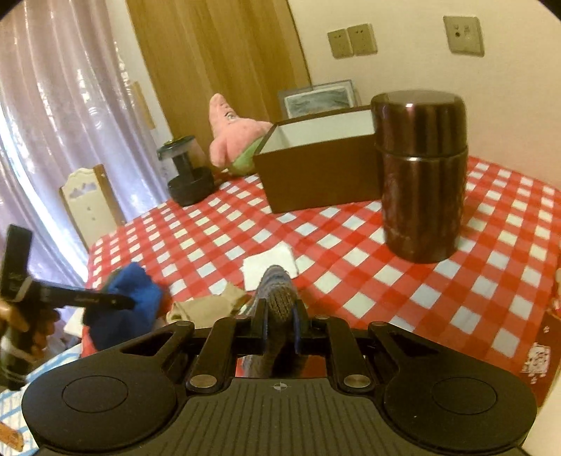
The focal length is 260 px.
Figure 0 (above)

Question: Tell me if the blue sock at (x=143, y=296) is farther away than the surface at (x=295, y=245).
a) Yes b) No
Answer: b

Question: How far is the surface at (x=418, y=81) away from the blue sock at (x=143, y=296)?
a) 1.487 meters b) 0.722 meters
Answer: b

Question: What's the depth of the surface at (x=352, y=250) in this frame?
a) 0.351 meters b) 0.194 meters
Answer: a

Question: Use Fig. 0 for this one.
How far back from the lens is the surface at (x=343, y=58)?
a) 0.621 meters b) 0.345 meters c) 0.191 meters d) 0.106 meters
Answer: a

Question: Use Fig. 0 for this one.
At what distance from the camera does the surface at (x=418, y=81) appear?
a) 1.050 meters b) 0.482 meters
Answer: b

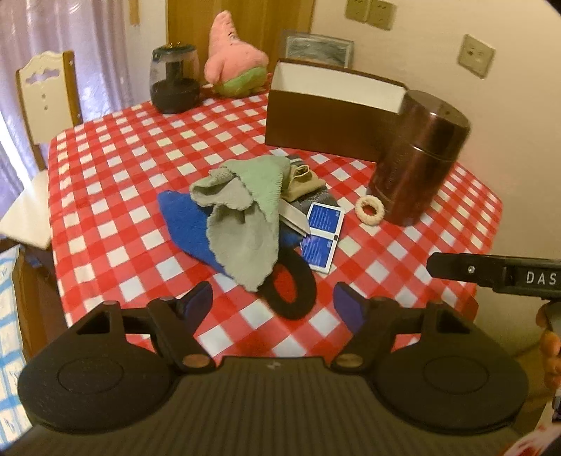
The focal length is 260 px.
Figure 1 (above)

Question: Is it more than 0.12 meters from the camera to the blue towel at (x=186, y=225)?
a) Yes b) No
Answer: a

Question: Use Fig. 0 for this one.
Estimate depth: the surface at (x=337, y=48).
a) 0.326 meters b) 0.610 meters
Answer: b

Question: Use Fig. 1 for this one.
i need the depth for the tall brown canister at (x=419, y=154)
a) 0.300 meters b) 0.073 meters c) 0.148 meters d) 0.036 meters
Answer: a

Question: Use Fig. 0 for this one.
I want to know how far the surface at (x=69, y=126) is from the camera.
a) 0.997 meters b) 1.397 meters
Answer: a

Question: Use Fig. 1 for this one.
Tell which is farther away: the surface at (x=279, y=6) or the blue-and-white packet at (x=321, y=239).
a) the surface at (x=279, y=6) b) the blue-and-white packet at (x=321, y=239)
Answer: a

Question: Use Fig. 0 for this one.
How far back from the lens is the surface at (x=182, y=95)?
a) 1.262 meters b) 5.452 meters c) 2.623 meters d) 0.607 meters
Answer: d

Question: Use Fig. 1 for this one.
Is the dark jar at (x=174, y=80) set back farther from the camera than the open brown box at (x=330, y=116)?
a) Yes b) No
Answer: a

